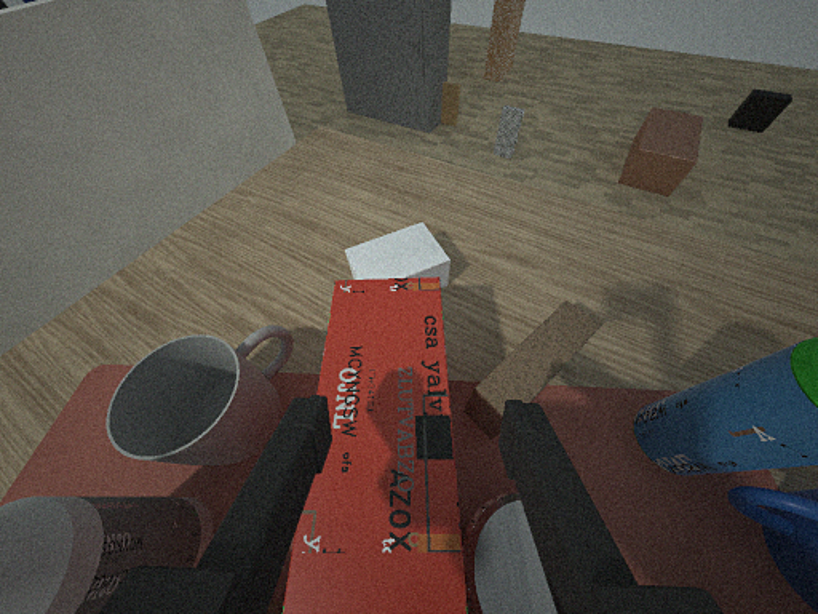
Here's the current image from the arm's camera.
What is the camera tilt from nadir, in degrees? 33 deg
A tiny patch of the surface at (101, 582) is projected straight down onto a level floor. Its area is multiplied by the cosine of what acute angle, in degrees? 90 deg
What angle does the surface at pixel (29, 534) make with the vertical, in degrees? 33 deg
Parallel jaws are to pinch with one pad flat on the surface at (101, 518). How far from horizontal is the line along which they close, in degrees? 0 deg
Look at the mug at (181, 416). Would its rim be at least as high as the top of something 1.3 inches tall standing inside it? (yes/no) yes
